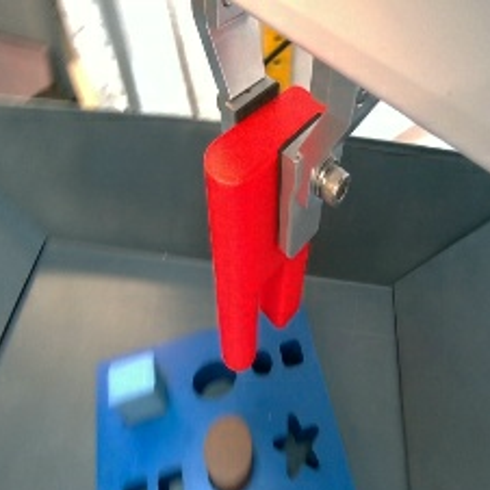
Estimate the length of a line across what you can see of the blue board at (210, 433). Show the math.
Actual span: about 23.2 cm
Edges: (98, 433), (337, 433)
Span in pixels = 337 - 98 = 239 px
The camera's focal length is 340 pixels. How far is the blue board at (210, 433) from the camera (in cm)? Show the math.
Distance from the camera = focal length * actual span / span in pixels = 340 * 23.2 / 239 = 33.0 cm
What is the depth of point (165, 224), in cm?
44.5
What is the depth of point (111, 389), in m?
0.29
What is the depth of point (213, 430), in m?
0.28
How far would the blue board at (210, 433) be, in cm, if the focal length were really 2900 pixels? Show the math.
Distance from the camera = focal length * actual span / span in pixels = 2900 * 23.2 / 239 = 281.5 cm
